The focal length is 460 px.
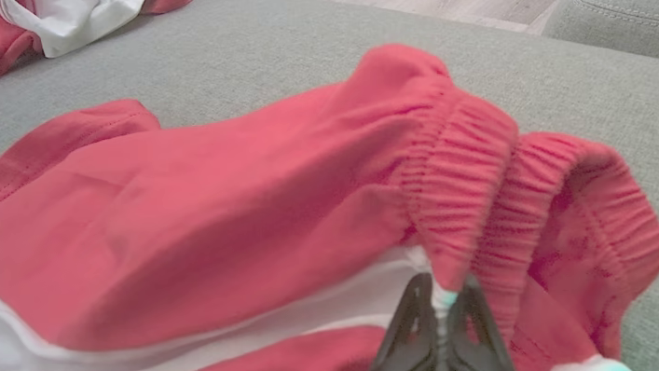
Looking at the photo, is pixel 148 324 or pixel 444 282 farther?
pixel 148 324

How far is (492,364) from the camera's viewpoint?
0.069 meters

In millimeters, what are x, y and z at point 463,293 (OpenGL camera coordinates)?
(26, -21, -87)

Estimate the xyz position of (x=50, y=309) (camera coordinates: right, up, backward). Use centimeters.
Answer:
(-10.2, -4.7, -19.0)

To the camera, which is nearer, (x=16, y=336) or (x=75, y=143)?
(x=16, y=336)

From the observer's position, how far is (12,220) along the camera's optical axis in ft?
0.823

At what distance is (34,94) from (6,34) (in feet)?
0.293

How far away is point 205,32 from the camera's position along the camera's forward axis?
0.414 meters

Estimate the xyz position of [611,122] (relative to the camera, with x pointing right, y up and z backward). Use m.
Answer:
(0.137, 0.033, -0.207)

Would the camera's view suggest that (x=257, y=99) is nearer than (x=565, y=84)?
No

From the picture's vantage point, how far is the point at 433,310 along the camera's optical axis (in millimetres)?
84

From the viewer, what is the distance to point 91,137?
0.277 metres

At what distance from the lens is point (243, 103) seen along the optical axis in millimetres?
297

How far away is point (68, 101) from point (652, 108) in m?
0.366

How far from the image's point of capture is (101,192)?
9.38 inches

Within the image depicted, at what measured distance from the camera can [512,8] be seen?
118.9cm

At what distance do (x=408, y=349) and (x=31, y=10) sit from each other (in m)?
0.468

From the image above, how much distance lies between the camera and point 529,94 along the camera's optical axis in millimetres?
241

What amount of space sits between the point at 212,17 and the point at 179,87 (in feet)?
0.438

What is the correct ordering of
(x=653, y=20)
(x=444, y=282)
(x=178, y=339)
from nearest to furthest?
(x=444, y=282), (x=178, y=339), (x=653, y=20)

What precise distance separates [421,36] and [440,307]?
0.916 ft

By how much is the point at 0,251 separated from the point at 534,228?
23.7 centimetres

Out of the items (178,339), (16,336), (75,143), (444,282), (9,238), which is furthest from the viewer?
(75,143)
